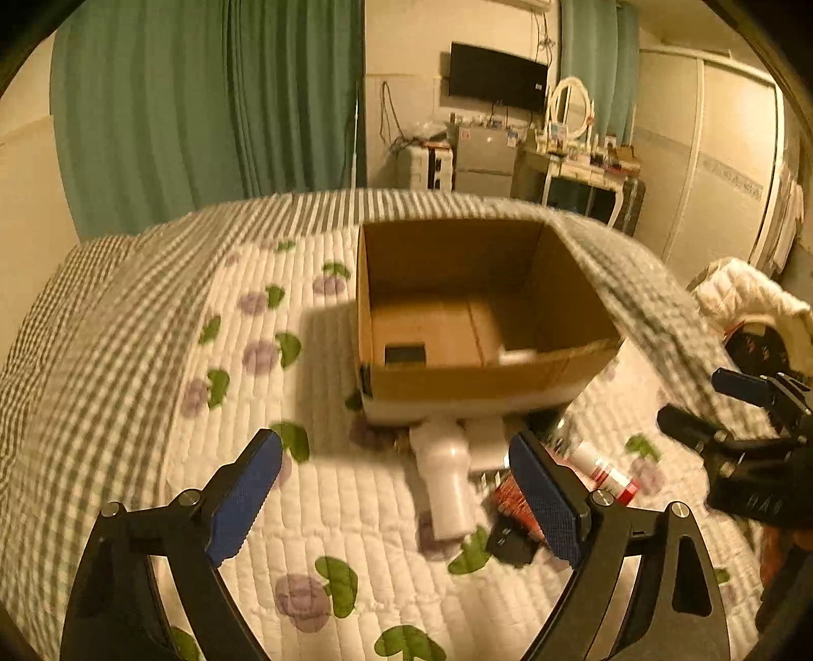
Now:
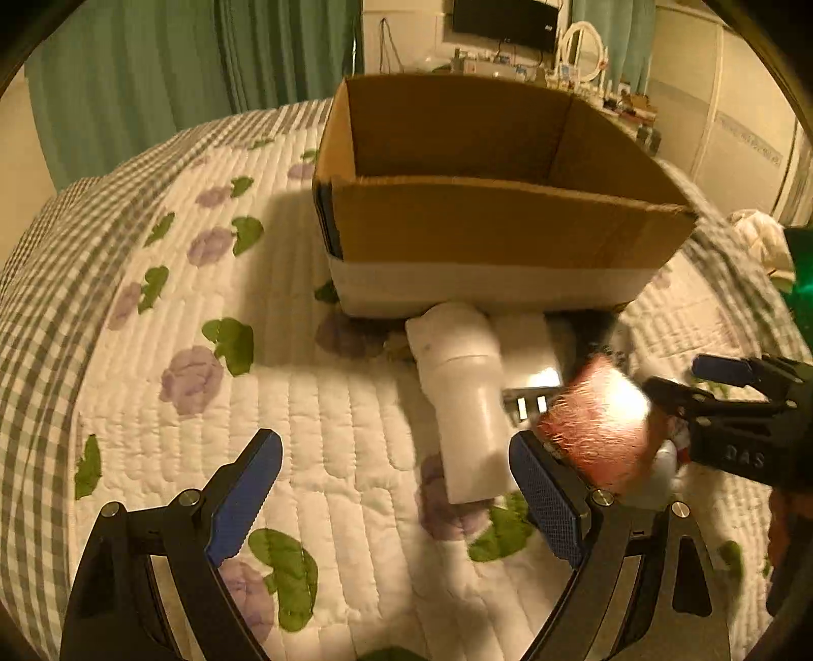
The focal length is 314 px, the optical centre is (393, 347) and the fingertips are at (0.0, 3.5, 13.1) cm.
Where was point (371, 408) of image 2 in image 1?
[387, 483]
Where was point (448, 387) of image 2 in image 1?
[435, 473]
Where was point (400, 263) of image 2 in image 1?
[407, 403]
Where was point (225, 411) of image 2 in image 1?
[296, 487]
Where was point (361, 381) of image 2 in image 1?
[381, 467]
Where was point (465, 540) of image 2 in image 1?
[445, 561]
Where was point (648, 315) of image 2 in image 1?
[591, 405]
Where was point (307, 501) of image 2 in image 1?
[350, 539]
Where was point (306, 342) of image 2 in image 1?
[343, 440]
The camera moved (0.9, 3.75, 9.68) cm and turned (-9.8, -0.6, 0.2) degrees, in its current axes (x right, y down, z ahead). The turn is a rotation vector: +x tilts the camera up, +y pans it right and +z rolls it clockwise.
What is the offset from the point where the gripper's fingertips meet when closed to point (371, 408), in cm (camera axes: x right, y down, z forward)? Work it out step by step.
In image 1: (387, 483)
Lens distortion: small
With the camera's turn undone = (387, 483) rotated by (9.8, 0.6, -0.2) degrees = (391, 423)
Disparity in x = 391 - 371 = 20 px
Pixels from centre = 391 - 393 = -2 px
Depth = (focal length · move right - pixels from centre · move ahead) / disparity = (314 · 0.9 - (-2) · 9.68) / 20 = (282.6 - (-19.36)) / 20 = 301.96 / 20 = 15.1 cm
Right of the camera = (x - centre x) · depth / focal length = (371 - 393) · 15.1 / 314 = -1.1 cm
Down from the camera = (y - centre y) · depth / focal length = (408 - 347) · 15.1 / 314 = 2.9 cm
Offset = (right, down, depth) - fingertips = (-1.1, 2.9, 15.1) - (0.0, 3.5, 13.1) = (-1.1, -0.6, 2.0) cm
Between the fingers? no
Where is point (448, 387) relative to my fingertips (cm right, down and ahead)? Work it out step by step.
In image 1: (435, 473)
Lens distortion: too large to triangulate
Depth by eye ≈ 14.1 cm
Right of the camera = (x - centre x) · depth / focal length = (448 - 393) · 14.1 / 314 = 2.5 cm
Down from the camera = (y - centre y) · depth / focal length = (387 - 347) · 14.1 / 314 = 1.8 cm
Offset = (right, down, depth) - fingertips = (2.5, 1.8, 14.1) - (0.0, 3.5, 13.1) = (2.5, -1.7, 1.0) cm
Between the fingers? maybe
